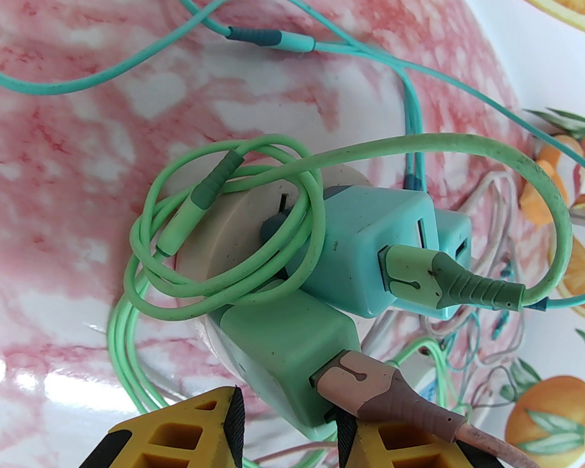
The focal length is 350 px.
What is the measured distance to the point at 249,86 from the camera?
0.136 metres

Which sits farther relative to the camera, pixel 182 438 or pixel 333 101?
pixel 333 101

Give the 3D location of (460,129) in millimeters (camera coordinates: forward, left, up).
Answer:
(251, -139, 86)

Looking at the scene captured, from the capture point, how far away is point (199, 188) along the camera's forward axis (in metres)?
0.102

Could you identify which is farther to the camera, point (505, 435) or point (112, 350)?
point (505, 435)

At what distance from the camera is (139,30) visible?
10.2 cm

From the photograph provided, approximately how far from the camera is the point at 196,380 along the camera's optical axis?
0.146 metres

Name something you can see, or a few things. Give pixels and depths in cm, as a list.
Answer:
- green plug (281, 344): 8.1 cm

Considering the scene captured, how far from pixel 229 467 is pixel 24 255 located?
9.7cm

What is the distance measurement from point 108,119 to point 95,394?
0.364ft

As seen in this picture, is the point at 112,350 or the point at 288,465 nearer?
the point at 112,350

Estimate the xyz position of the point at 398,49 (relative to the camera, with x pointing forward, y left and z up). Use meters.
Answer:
(0.188, -0.068, 0.117)

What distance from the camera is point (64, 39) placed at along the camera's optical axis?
0.085m

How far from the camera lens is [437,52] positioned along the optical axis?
0.711 ft

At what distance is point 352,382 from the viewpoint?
73mm

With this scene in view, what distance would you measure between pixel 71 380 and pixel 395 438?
0.402ft

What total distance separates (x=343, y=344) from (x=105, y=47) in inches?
4.95

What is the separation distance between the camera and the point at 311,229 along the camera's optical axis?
0.300 feet
